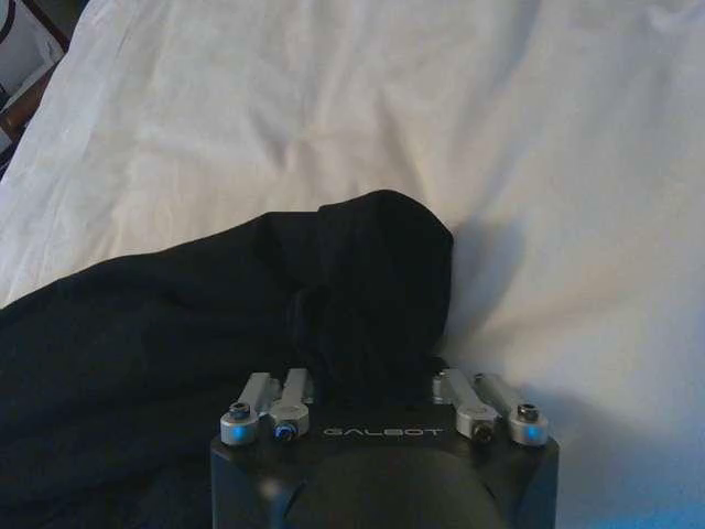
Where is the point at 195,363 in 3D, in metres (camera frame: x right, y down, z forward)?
(-0.088, 0.056, 0.250)

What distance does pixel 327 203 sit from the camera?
280mm

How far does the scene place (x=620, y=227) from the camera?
17.1 cm

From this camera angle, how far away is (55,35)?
2369mm

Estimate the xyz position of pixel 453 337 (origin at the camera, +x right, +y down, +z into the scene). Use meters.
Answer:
(0.049, 0.033, 0.198)

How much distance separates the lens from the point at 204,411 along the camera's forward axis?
9.25 inches

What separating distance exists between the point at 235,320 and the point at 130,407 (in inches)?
3.31

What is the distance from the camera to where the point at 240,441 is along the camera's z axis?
12.9cm

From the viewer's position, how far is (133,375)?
0.841 feet

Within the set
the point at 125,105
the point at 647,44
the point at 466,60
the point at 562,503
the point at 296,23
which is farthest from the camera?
the point at 125,105

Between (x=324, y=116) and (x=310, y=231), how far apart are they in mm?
122

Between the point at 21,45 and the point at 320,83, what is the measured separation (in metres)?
3.65

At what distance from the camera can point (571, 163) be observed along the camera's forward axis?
0.639ft

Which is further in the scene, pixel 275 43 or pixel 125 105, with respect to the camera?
pixel 125 105

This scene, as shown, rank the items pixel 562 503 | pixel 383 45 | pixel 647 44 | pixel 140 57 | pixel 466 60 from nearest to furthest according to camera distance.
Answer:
pixel 562 503 → pixel 647 44 → pixel 466 60 → pixel 383 45 → pixel 140 57

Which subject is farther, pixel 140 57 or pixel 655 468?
pixel 140 57

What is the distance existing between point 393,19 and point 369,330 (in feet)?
0.85

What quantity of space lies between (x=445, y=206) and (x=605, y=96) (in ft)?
0.29

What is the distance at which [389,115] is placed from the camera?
0.29 m

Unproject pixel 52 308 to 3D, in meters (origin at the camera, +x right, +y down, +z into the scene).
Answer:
(-0.241, 0.034, 0.350)

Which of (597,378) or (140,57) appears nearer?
(597,378)

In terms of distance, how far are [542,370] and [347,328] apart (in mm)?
81

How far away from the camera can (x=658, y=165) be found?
173 mm
